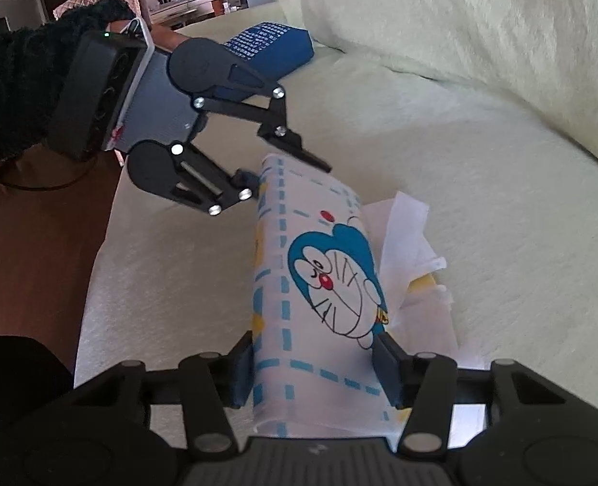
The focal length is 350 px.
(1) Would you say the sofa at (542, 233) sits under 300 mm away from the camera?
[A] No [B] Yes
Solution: B
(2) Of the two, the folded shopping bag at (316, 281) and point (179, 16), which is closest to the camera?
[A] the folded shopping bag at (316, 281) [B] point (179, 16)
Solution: A
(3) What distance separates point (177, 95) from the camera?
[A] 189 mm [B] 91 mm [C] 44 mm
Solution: A
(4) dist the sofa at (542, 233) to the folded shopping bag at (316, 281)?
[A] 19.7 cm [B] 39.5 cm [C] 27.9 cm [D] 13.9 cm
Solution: A
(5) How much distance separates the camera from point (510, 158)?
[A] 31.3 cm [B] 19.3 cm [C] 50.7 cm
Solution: A
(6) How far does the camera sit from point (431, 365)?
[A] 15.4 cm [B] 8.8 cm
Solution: B
